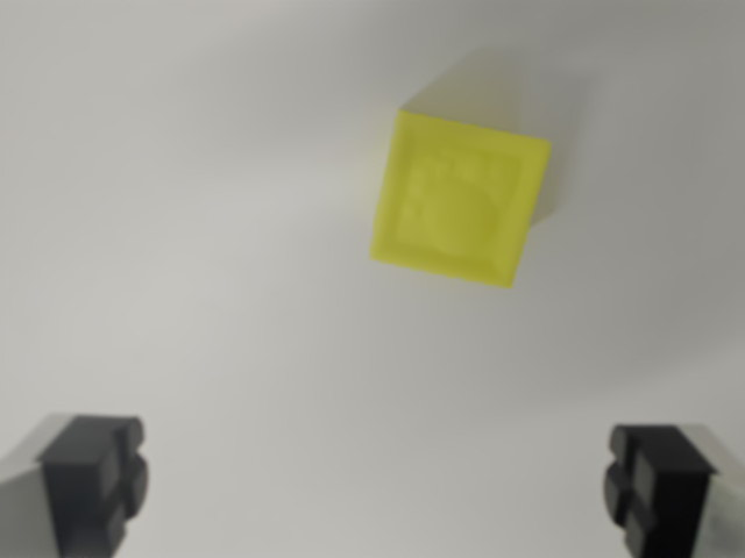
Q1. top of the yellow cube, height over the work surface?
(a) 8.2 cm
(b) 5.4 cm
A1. (b) 5.4 cm

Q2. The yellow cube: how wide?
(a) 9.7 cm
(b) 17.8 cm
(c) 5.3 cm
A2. (c) 5.3 cm

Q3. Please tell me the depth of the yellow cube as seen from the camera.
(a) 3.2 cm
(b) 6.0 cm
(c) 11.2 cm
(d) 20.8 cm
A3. (d) 20.8 cm

